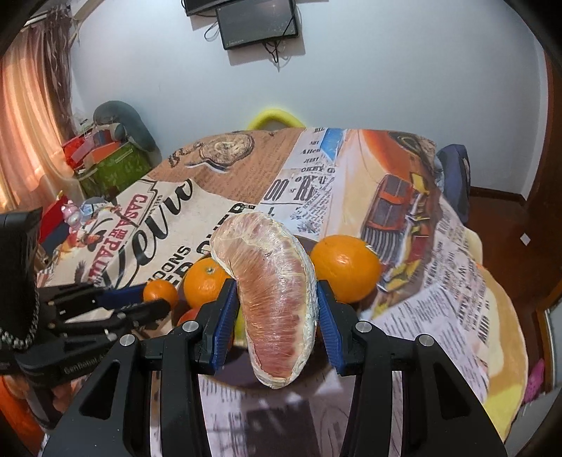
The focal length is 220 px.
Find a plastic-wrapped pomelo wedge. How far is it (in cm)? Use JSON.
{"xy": [268, 262], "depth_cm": 11.2}
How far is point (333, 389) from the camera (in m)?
0.144
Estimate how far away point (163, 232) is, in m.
0.331
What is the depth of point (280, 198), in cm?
35.8
